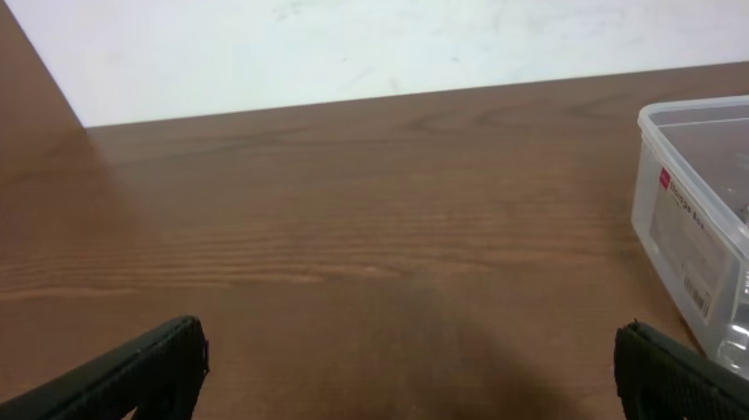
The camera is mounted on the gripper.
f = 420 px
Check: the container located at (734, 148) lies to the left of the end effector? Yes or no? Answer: no
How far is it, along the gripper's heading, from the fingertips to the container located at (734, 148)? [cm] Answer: That'd be 22.0 centimetres.
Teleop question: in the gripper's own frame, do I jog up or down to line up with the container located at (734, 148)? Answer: Go down.
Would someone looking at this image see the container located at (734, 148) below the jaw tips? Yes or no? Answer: No.
